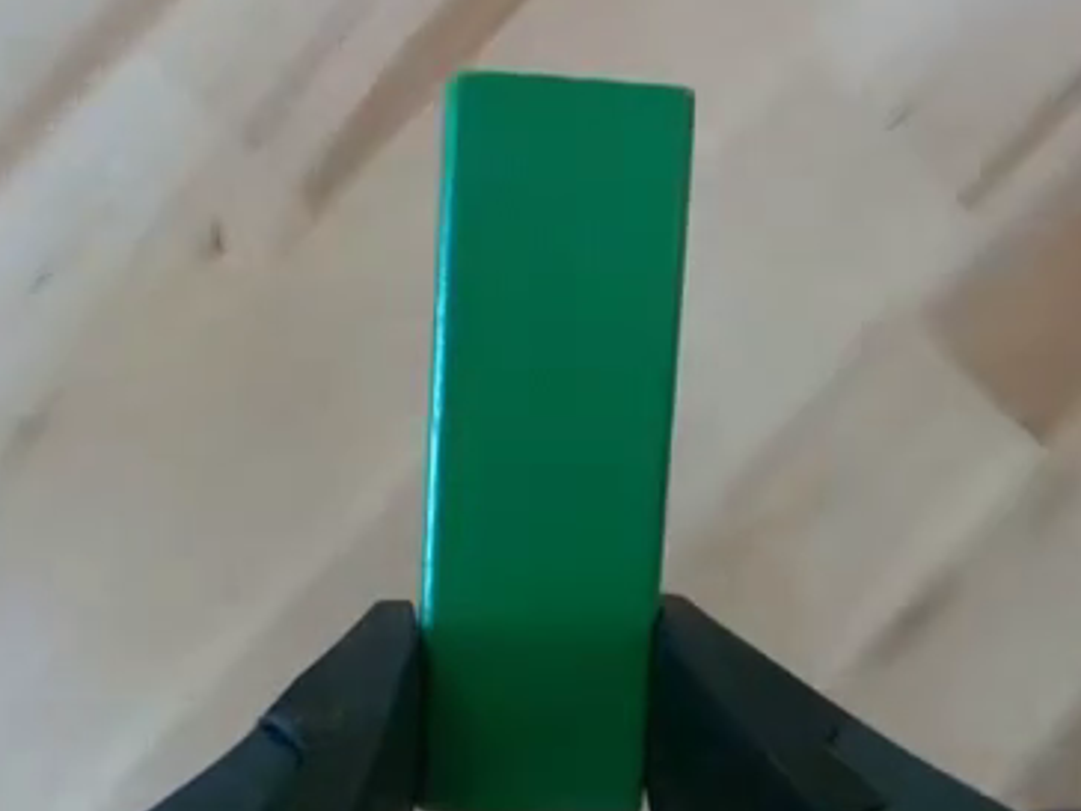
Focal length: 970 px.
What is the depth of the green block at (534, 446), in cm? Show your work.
Actual size ≈ 2.3 cm
Endpoints: (428, 441), (665, 454)
Size in the image = sqrt((665 - 428)^2 + (454 - 441)^2) = 237 px
Depth = focal length * actual size / size in the image = 970 * 2.3 / 237 = 9.4 cm
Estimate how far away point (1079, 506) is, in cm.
19.1
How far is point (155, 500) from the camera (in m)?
0.172
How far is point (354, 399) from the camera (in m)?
0.174
